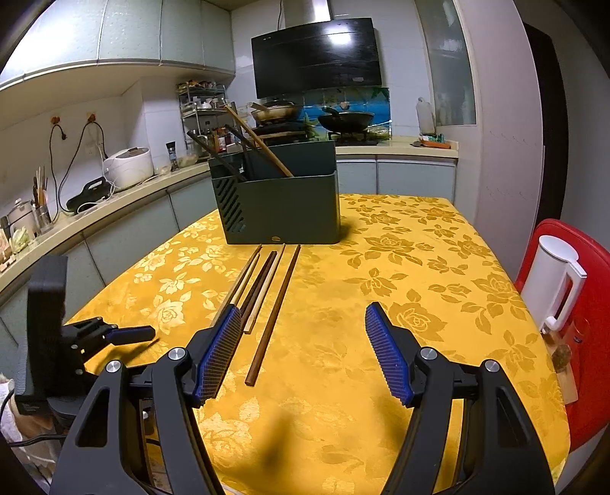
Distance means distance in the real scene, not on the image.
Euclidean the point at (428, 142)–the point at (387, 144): 234 mm.
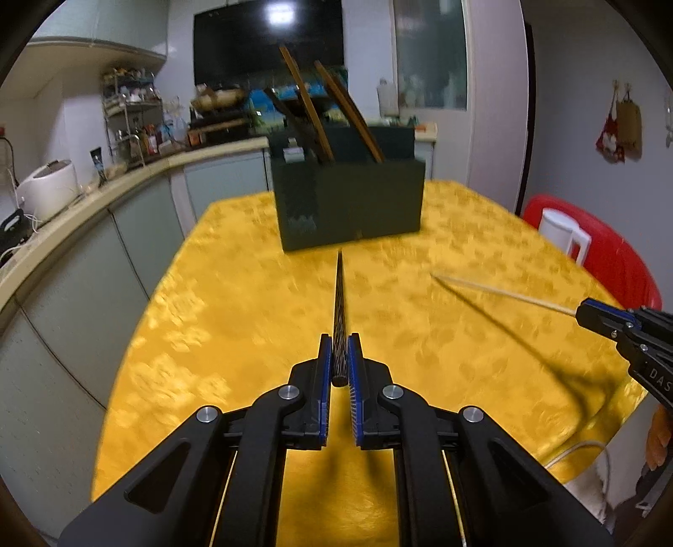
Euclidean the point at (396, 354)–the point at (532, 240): 371 mm.
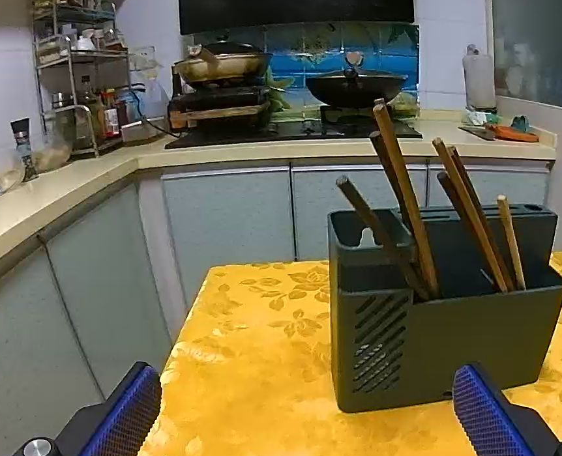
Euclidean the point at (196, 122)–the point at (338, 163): 608 mm.
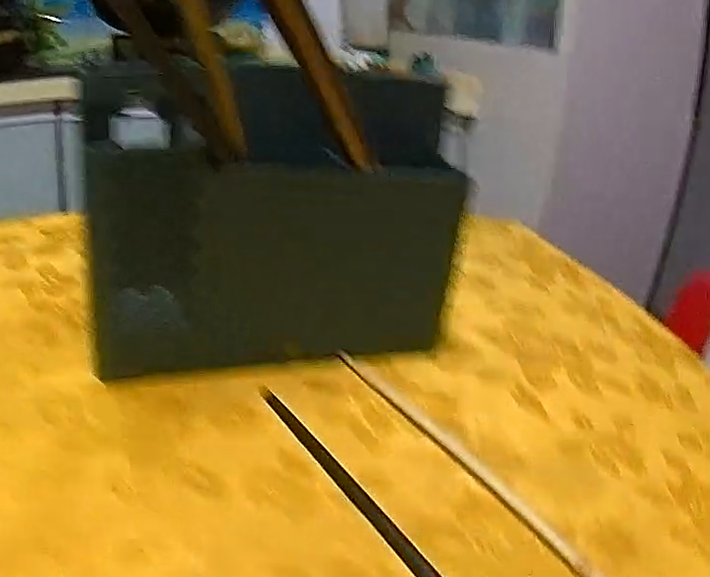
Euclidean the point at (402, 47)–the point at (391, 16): 139 mm.
